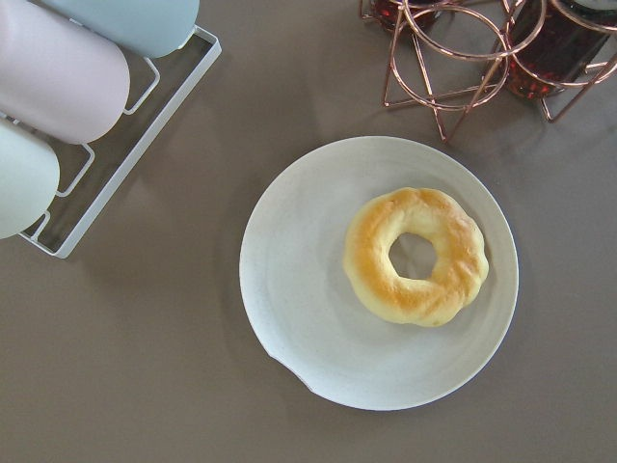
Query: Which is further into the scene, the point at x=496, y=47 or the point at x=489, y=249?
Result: the point at x=496, y=47
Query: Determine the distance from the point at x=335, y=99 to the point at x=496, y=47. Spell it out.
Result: fifteen centimetres
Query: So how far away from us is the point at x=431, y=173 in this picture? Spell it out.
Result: thirty-five centimetres
